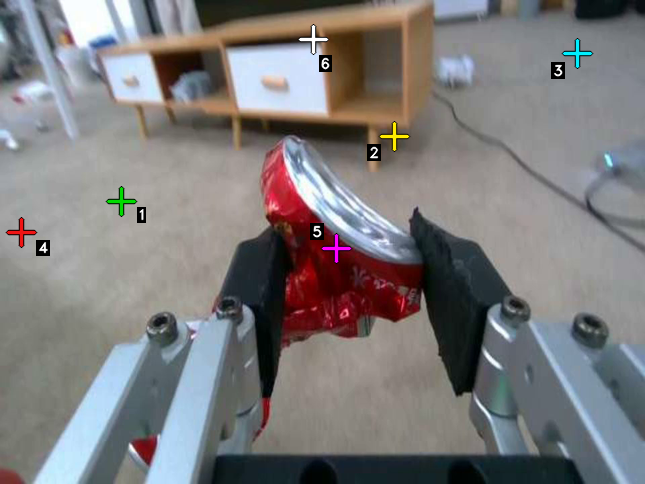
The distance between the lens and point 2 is 1.34 m.
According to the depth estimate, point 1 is 1.34 m from the camera.
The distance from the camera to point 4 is 1.27 m.
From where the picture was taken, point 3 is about 1.89 m away.
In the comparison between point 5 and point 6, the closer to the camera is point 5.
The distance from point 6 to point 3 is 1.70 m.
